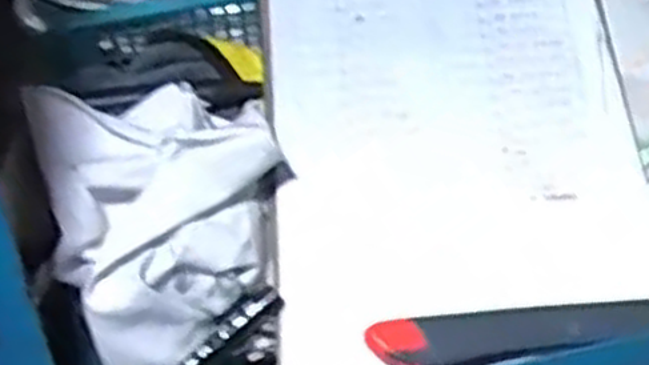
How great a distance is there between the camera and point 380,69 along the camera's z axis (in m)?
0.625

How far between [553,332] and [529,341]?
0.046 feet

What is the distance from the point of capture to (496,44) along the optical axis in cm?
64.5

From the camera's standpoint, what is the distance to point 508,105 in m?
0.617

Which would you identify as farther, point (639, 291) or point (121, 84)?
point (121, 84)

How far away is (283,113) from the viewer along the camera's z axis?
61.9 centimetres

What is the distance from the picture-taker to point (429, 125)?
611 mm

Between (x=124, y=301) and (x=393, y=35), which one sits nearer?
(x=124, y=301)

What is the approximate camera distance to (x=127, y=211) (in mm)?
555

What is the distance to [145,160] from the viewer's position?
0.577 meters

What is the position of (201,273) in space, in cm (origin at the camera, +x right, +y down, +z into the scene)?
(-6.6, 4.9, 55.3)

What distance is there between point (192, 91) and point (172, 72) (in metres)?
0.044

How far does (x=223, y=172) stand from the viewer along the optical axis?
1.804 feet

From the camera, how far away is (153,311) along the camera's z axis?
54.6 cm

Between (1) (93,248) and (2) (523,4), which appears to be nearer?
(1) (93,248)

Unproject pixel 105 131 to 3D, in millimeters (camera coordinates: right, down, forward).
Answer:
(-123, -29, 584)

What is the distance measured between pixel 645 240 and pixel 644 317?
0.056 meters

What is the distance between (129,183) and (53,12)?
2.076 ft

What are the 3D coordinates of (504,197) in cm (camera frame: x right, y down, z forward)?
(10.5, 0.9, 58.6)

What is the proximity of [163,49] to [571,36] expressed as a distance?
262mm

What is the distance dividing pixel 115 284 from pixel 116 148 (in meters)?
0.084
